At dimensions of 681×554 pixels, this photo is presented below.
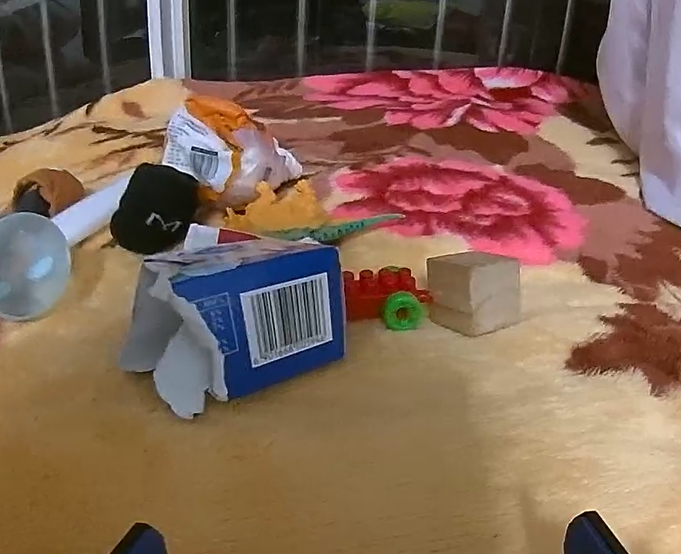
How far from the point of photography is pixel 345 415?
17.8 centimetres

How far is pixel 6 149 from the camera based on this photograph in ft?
1.805

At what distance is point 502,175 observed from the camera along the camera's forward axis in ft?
1.435

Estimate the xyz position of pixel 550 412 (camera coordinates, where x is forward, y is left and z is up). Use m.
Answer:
(0.175, -0.082, -0.050)

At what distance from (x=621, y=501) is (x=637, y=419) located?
46mm

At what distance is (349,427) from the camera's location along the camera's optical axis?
17.1 cm

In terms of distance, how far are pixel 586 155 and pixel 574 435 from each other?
0.451 m

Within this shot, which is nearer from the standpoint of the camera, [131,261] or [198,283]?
[198,283]

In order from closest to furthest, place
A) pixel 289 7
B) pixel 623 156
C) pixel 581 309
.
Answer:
pixel 581 309 < pixel 623 156 < pixel 289 7

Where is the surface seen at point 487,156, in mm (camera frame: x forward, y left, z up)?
(476, -144, 126)

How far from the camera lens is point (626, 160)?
0.517 m

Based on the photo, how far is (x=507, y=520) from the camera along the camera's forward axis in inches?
5.25

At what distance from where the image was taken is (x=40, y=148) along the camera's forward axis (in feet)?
1.697

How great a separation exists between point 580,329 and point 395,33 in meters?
0.671

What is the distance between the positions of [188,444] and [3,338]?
160mm

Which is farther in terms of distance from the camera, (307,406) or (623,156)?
(623,156)

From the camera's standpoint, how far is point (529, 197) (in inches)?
15.75
